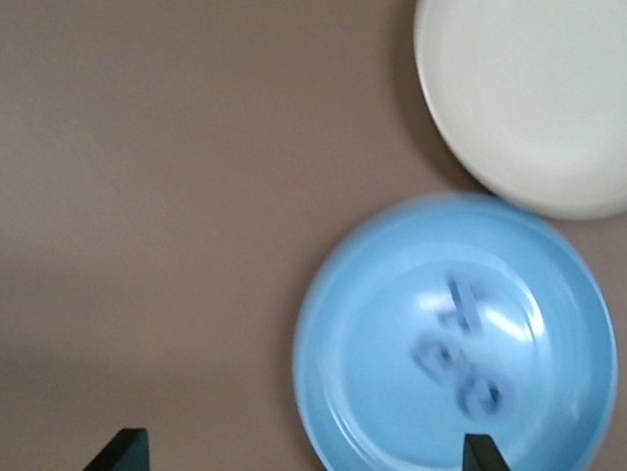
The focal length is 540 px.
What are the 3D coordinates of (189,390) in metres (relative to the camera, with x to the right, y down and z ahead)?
(-0.070, 0.088, 0.304)

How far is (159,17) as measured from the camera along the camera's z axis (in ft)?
1.03

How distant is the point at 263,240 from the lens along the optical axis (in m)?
0.31

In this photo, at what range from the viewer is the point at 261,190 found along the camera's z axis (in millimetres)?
314

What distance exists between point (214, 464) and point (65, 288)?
0.426 ft

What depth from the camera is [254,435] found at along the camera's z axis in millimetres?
306

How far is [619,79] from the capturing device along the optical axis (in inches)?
13.35

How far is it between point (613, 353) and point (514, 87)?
17.3 cm

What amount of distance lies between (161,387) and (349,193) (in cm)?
15.5

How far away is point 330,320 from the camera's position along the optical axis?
1.004 feet

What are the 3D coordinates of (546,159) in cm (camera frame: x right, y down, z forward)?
(14.6, -4.8, 32.8)

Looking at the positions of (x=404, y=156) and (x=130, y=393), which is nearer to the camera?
(x=130, y=393)

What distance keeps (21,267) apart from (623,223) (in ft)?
1.19

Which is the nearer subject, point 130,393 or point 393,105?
point 130,393

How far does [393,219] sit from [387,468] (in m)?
0.14

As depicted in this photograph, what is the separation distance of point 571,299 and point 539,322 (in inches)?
0.94

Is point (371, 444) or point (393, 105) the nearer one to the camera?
point (371, 444)

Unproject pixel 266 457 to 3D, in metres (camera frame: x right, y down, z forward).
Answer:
(-0.027, 0.129, 0.305)

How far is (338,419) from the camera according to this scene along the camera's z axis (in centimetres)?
29.9

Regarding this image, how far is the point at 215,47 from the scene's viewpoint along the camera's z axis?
0.32m

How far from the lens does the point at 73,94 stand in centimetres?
30.8
